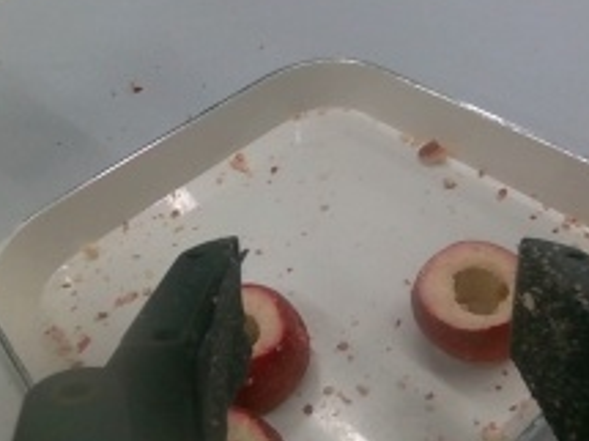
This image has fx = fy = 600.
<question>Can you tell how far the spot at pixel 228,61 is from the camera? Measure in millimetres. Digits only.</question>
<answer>278</answer>
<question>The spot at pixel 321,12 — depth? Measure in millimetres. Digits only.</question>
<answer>297</answer>
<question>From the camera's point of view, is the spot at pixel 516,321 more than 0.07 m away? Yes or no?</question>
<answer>Yes.</answer>
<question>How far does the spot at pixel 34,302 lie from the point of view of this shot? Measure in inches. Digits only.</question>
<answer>7.3</answer>
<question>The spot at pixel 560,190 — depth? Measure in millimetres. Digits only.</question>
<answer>170</answer>
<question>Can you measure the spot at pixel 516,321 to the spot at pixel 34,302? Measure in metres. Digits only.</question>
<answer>0.144</answer>
